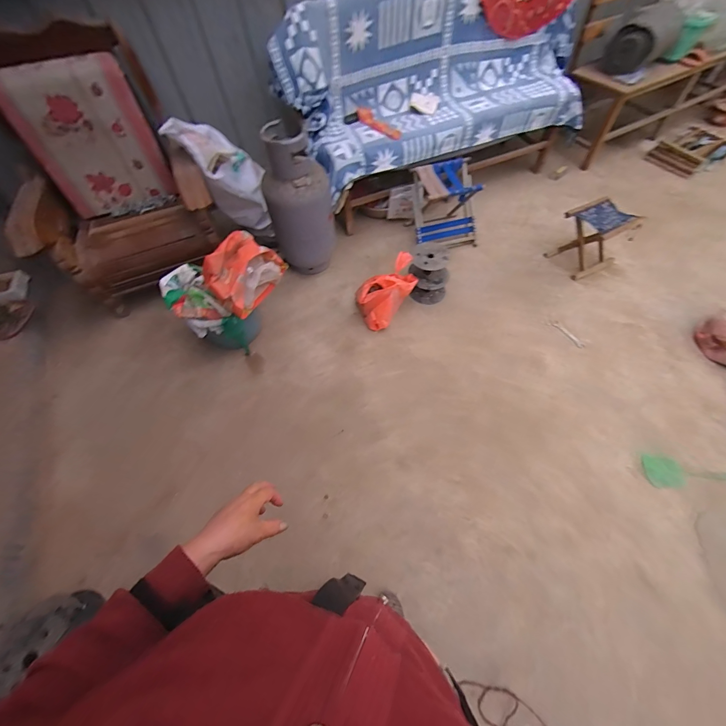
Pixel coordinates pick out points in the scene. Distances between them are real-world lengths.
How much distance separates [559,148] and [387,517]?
254.9cm

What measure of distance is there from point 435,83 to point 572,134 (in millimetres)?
988

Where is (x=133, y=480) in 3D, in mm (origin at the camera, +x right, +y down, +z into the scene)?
(-922, 472, 1306)

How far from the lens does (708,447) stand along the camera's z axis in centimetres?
137.6

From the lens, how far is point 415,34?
168.7 cm

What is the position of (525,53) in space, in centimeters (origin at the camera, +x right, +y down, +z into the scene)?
(97.0, -185.2, 194.8)

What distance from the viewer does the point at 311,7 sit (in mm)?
1489

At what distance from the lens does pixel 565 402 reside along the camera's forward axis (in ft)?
4.713

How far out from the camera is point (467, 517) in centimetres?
120.9

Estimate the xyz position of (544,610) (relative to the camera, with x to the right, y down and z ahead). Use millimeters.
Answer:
(609, 834, 1096)

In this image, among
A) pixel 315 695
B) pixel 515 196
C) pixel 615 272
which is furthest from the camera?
pixel 515 196

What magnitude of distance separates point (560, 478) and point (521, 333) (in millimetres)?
684

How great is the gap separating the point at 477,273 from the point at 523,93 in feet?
3.495

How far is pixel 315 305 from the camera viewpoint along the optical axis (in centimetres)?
173.4

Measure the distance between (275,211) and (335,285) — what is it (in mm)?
474

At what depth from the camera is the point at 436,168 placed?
1742 mm

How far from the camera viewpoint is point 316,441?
1.376 metres

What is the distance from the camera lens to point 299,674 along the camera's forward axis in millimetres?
207

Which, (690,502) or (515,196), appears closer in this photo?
(690,502)

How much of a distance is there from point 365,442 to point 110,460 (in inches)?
40.82

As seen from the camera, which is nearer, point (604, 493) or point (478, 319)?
point (604, 493)

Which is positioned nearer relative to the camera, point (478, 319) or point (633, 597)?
point (633, 597)

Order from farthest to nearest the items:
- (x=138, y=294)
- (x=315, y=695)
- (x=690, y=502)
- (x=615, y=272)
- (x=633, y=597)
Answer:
(x=615, y=272), (x=138, y=294), (x=690, y=502), (x=633, y=597), (x=315, y=695)
